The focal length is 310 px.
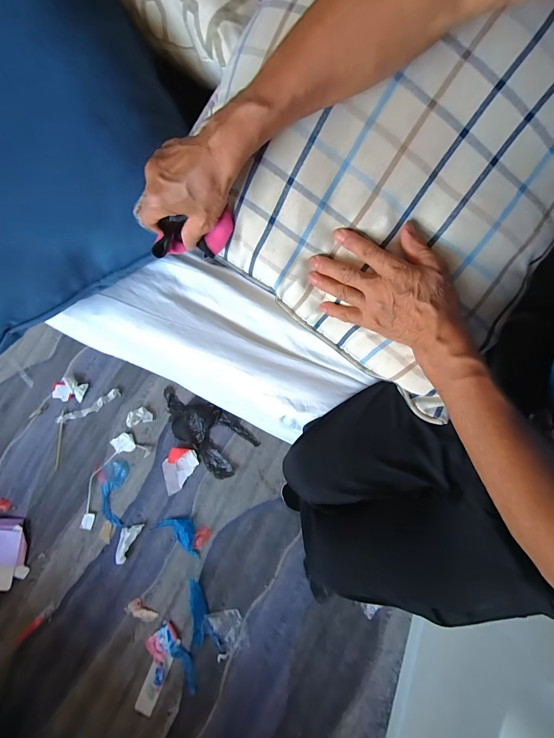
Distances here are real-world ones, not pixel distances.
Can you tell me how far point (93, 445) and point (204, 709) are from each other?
2.386 feet

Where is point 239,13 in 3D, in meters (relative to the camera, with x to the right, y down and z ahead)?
(-0.045, -0.426, 0.371)

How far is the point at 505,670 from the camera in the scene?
32.64 inches

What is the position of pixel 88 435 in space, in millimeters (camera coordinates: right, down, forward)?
(-567, 201, 929)

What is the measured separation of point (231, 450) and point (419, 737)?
0.812m

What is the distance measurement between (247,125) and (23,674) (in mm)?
1266

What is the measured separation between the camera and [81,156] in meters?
0.393

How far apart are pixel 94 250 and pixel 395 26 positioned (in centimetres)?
40.3

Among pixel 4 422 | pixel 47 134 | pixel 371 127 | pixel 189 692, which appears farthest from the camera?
pixel 4 422

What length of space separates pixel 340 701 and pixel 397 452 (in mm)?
772

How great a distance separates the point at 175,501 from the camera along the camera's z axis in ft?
2.912

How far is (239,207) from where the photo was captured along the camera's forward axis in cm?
34.4

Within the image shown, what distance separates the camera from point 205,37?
39.4 centimetres

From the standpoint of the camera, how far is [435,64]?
28.3 centimetres

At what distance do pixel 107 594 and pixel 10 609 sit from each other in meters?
0.244

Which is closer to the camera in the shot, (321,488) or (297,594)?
(321,488)

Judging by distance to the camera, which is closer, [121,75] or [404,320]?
[404,320]

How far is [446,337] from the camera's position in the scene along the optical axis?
299mm

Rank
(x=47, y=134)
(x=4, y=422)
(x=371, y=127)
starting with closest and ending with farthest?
(x=371, y=127) → (x=47, y=134) → (x=4, y=422)

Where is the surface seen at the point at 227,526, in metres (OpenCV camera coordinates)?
(-0.141, 0.443, 0.870)

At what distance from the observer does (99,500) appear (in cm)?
88.9

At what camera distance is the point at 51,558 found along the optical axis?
84.2cm

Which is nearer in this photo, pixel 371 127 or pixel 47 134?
pixel 371 127
